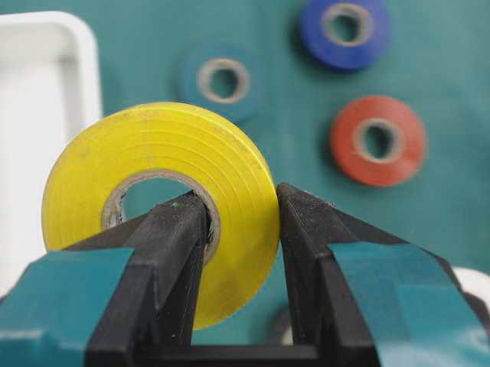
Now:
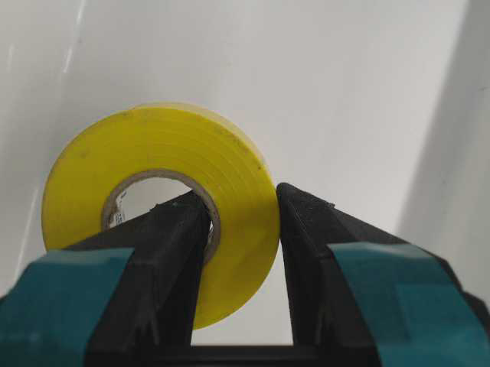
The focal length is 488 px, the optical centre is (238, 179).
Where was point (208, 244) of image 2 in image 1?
moved
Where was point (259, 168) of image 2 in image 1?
moved
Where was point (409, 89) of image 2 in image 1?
[52, 148]
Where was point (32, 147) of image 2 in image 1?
out of view
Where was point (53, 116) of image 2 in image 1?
out of view
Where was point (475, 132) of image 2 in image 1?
hidden
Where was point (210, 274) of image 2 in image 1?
moved
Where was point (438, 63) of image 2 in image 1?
[61, 131]
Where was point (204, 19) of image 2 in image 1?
out of view
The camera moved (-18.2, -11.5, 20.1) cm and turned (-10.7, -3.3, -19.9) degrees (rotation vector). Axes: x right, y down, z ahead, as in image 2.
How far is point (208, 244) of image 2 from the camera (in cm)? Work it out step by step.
In image 1: it moved, so can't triangulate
Depth by eye: about 13.6 cm
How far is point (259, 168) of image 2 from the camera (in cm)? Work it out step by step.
In image 1: it moved, so can't triangulate
Depth by eye: about 12.9 cm
